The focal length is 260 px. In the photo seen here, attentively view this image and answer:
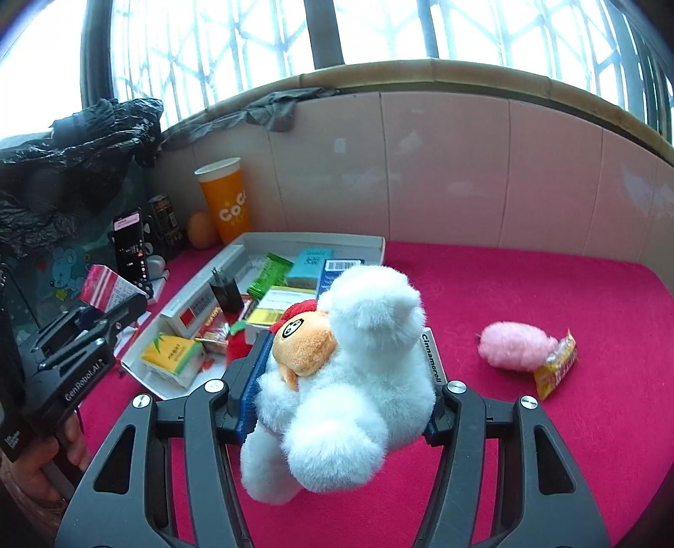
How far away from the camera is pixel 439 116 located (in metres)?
0.302

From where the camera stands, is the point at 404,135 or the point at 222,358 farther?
the point at 404,135

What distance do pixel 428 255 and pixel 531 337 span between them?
23.5cm

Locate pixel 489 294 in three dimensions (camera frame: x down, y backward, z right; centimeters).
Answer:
(2.5, -29.7, 20.5)

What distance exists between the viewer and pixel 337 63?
0.379m

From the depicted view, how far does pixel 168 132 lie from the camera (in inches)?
17.57

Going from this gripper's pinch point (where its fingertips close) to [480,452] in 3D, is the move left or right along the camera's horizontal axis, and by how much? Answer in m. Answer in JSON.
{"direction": "right", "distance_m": 0.036}

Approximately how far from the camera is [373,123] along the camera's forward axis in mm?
339

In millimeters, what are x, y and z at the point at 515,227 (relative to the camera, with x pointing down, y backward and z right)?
(-80, -352, 304)

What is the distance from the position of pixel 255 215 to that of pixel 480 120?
0.441 metres

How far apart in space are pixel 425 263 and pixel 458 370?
190mm

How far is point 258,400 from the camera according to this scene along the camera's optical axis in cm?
8.0

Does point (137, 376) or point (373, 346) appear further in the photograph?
point (137, 376)

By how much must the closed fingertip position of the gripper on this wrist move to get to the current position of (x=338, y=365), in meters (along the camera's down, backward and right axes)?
(-0.011, 0.058, 0.000)

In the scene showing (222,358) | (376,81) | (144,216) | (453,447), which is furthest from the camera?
(144,216)

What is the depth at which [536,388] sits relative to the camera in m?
0.177

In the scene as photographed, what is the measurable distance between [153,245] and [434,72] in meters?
0.566

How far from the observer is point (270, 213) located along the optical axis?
0.487 meters

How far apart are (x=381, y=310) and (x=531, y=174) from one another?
41.1 cm

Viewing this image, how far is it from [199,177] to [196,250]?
0.593 ft

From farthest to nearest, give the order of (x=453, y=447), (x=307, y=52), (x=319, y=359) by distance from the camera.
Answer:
(x=307, y=52)
(x=319, y=359)
(x=453, y=447)

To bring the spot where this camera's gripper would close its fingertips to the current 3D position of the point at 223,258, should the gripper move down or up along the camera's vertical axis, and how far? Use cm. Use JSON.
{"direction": "up", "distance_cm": 6.3}

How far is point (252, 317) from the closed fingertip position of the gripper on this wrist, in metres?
0.114

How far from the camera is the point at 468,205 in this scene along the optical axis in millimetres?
364

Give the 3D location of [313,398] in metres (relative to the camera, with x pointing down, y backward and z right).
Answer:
(0.034, -0.066, -0.006)

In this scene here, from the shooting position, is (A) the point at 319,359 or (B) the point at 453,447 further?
(A) the point at 319,359

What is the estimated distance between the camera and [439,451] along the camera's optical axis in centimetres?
16.1
